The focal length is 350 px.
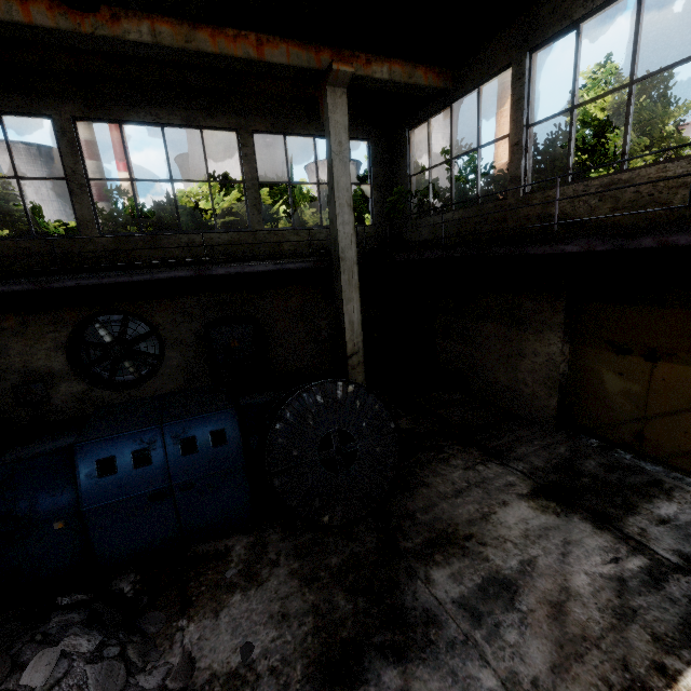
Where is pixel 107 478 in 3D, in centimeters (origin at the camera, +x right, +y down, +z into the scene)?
(-319, 178, 462)

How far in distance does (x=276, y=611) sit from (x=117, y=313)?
8139 millimetres

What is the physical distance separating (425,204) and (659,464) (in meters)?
8.29

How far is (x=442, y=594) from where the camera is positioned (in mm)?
4113

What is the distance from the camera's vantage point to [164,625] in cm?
400

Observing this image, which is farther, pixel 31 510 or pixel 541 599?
pixel 31 510

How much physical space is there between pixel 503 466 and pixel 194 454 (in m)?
5.36

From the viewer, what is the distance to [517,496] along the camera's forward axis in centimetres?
564

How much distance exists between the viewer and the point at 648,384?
20.0 ft

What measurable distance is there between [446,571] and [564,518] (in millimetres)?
2088

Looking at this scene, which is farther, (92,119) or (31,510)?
(92,119)

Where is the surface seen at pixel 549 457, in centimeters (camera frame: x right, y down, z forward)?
(389, 214, 660)

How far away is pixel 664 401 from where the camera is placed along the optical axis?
19.5 ft

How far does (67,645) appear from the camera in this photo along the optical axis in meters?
3.45

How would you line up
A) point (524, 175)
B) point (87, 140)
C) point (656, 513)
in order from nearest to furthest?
1. point (656, 513)
2. point (524, 175)
3. point (87, 140)

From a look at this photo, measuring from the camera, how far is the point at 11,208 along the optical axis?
15.4 m

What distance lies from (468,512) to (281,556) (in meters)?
2.88

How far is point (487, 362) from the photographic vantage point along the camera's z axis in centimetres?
901

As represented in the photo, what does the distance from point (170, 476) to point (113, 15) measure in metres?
7.46

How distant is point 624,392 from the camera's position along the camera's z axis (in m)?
6.47

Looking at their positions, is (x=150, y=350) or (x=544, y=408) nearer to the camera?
(x=544, y=408)

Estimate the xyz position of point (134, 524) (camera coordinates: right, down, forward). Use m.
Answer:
(-2.90, 2.45, 4.75)

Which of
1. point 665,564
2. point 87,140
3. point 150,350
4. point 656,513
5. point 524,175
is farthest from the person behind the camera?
point 87,140
